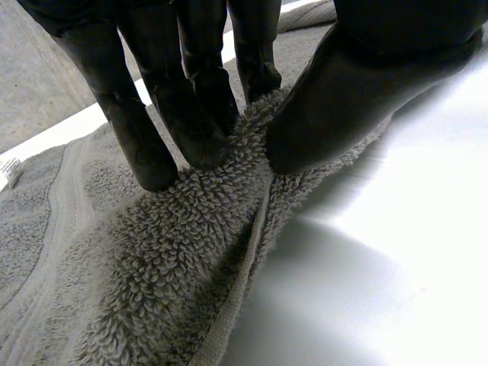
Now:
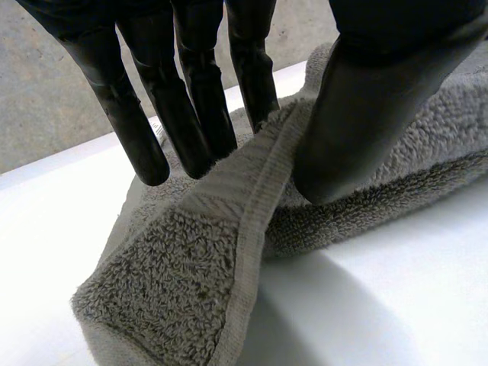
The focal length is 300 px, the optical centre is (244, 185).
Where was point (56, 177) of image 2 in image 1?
out of view
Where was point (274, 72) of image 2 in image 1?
hidden
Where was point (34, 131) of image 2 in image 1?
out of view
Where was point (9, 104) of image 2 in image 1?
out of view
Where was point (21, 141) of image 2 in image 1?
out of view
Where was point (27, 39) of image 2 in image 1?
out of view
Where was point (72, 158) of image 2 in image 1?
out of view
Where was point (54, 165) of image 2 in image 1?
out of view
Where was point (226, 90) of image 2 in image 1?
hidden
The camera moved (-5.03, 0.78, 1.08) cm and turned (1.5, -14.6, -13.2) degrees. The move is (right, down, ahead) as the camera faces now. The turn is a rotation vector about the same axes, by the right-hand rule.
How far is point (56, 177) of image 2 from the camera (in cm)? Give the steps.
Same point in image 1: out of view, so can't triangulate
Depth ~ 45.7 cm
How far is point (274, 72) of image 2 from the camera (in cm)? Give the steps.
Same point in image 1: hidden, so can't triangulate
Depth ~ 70.6 cm
